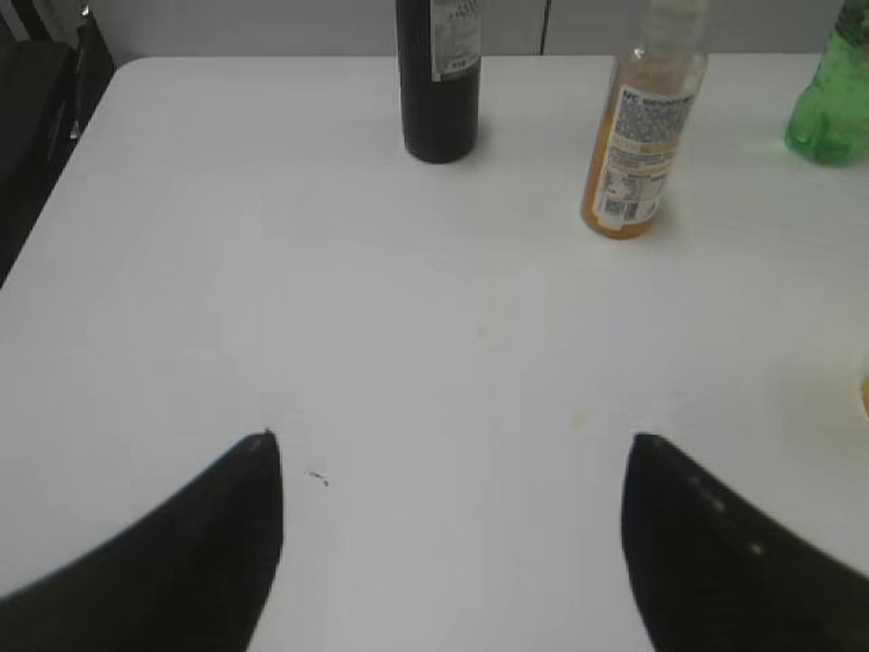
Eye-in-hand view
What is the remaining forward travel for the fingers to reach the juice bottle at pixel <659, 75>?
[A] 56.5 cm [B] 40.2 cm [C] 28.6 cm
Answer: C
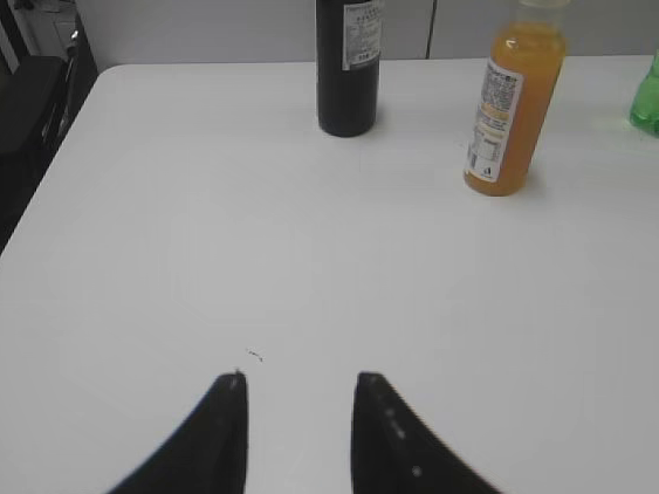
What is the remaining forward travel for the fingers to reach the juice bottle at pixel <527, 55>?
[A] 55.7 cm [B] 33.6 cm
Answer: B
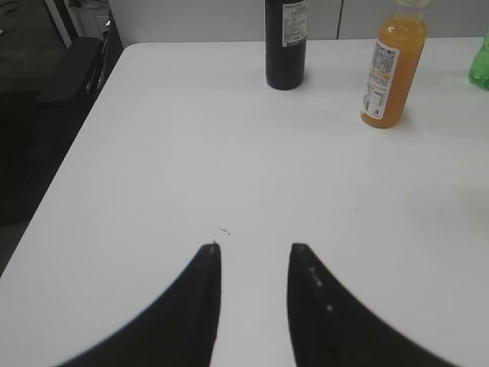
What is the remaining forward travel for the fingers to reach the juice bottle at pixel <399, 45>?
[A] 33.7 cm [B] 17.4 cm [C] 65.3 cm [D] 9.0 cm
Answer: A
